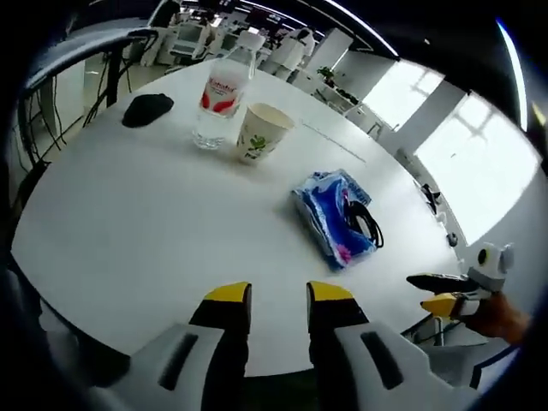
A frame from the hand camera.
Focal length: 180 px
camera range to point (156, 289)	12 cm
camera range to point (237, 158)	27 cm
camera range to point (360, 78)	392 cm
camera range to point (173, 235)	15 cm
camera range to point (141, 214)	15 cm
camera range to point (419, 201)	88 cm
